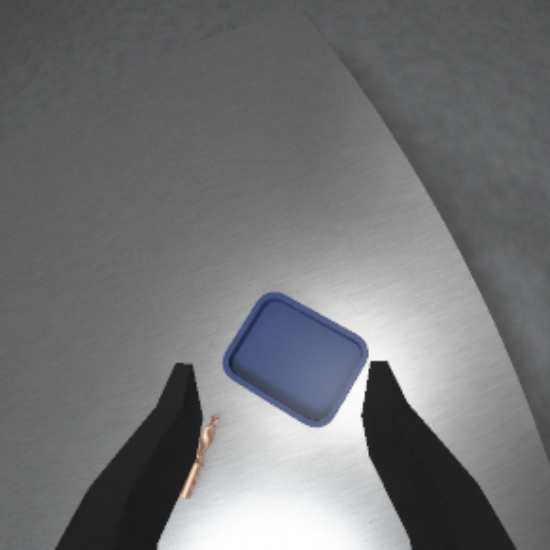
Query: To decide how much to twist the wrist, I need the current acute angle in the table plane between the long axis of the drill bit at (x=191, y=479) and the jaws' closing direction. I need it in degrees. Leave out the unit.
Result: 68
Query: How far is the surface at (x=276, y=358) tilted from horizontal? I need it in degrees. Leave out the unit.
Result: 0
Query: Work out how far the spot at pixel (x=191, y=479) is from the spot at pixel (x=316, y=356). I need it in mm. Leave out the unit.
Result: 176
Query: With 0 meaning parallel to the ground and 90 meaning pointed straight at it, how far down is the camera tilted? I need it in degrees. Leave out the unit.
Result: 69
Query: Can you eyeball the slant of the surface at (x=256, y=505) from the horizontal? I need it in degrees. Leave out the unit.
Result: 0
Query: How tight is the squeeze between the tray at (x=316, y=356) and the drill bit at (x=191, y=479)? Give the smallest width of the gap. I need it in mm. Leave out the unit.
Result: 41
